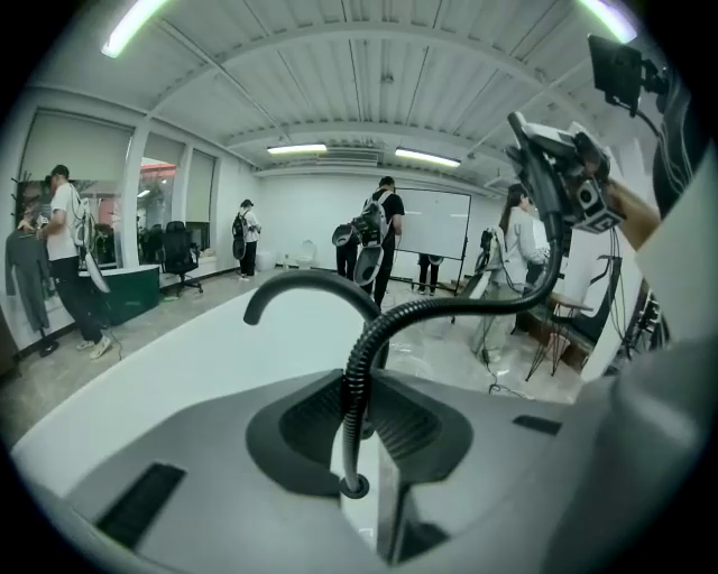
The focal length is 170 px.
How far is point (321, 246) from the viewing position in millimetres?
4012

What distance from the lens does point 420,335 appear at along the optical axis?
5.545ft

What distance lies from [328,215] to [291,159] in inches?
64.59

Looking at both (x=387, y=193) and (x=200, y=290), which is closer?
(x=387, y=193)

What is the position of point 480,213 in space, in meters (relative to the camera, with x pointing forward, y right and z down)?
(3.366, 3.030, -1.800)

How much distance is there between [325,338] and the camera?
0.988m

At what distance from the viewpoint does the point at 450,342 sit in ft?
5.234

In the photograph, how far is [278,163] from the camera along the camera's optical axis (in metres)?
3.387

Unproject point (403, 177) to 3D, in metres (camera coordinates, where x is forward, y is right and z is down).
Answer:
(3.270, 1.045, -2.426)

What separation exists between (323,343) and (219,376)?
0.582 m

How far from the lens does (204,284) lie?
7.961 feet

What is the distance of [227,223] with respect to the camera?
3009 mm

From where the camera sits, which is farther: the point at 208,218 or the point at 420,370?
the point at 208,218

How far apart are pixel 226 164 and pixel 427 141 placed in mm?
3940

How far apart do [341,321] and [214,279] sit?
10.529 ft

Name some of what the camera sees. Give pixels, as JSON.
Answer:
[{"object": "black ring", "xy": [353, 488]}, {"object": "black ribbed hose", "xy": [361, 371]}]

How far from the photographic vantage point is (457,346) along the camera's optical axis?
4.977ft

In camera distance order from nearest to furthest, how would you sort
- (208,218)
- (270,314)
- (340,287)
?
(340,287) → (270,314) → (208,218)
